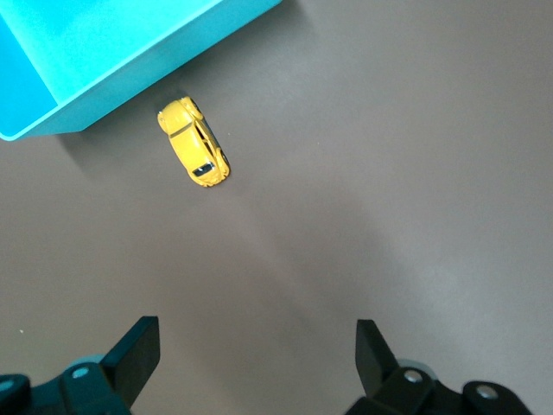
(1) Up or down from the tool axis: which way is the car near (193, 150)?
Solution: up
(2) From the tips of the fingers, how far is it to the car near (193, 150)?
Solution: 26.0 cm
